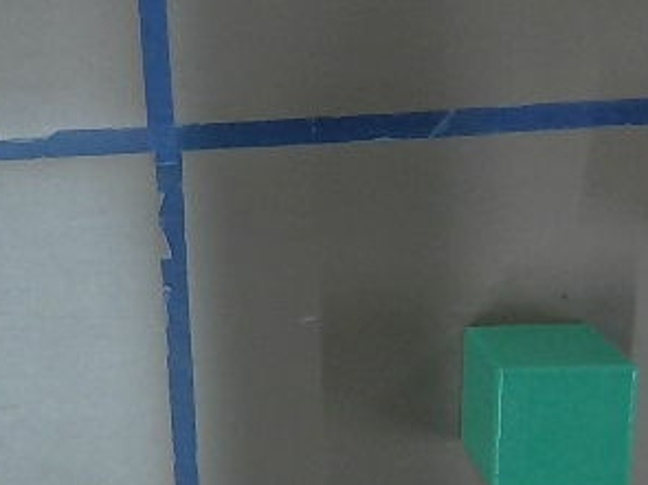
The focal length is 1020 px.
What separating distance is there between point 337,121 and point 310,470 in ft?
0.47

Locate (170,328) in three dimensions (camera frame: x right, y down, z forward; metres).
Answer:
(-0.061, 0.034, 0.398)

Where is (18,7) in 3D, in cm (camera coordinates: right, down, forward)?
(-11.0, -8.5, 36.3)

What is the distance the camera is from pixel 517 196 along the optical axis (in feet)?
1.32

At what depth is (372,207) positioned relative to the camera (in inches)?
15.58

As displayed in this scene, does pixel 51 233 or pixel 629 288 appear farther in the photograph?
pixel 629 288

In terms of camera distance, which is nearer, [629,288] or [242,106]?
[242,106]

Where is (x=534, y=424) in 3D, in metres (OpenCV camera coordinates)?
(0.074, 0.065, 0.369)

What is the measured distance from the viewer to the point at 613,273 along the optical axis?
413 millimetres

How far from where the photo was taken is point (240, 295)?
398 millimetres

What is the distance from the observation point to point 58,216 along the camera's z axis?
382mm

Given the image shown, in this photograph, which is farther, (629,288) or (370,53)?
(629,288)

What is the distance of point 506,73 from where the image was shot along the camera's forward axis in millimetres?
390

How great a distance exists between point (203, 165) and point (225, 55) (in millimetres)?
41

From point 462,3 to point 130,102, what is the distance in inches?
4.92

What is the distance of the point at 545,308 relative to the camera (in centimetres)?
41.3

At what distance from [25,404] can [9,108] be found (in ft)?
0.39

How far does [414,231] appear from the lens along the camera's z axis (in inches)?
15.74

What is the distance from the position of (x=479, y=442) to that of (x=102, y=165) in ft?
0.58

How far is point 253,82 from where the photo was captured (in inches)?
14.95

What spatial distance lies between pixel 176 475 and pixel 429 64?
0.19 meters
